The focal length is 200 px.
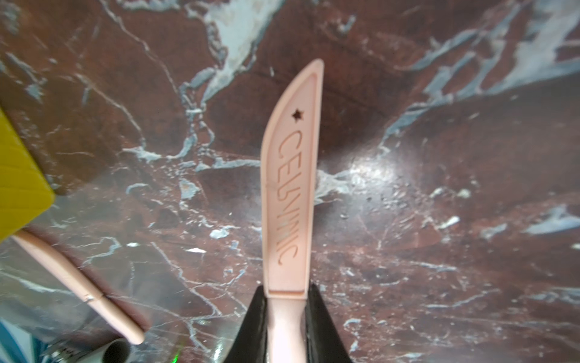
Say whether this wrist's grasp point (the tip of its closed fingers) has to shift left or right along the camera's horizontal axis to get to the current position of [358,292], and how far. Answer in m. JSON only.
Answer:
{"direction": "right", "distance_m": 0.046}

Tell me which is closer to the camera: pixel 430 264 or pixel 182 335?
pixel 430 264

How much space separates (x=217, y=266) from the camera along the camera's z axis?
0.463 feet

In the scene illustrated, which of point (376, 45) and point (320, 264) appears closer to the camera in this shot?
point (376, 45)

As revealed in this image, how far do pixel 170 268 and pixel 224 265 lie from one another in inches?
1.90

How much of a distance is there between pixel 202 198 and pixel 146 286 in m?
0.128

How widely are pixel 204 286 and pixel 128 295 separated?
0.097 m

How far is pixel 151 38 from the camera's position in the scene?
7.1cm

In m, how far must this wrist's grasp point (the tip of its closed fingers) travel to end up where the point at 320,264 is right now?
0.033

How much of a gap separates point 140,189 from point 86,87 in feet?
0.162

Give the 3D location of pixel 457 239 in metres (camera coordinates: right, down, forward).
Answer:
(0.081, 0.027, 0.095)

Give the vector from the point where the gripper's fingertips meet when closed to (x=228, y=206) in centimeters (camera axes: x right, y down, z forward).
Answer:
(-3.1, -3.6, 1.3)

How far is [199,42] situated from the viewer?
0.069 metres

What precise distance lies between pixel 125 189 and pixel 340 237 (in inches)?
4.80

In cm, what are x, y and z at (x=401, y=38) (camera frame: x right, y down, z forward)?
(3.4, -3.8, 5.9)

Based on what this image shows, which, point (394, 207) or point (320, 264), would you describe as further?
point (320, 264)

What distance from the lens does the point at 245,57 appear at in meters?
0.069

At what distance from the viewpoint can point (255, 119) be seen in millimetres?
80

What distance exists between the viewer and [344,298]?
0.446ft

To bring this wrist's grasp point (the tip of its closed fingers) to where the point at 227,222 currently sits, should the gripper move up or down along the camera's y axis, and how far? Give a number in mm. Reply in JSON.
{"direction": "up", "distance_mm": 27}

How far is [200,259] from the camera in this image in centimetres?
14.0

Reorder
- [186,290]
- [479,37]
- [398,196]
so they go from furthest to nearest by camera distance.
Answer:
[186,290] → [398,196] → [479,37]

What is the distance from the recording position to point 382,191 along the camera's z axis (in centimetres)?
8.8

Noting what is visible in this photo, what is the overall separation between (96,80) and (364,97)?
0.345 feet

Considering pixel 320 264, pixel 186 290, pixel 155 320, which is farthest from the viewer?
pixel 155 320

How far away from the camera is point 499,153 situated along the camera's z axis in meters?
0.072

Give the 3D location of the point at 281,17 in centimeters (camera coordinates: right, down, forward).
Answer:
(-0.1, -4.5, 6.2)
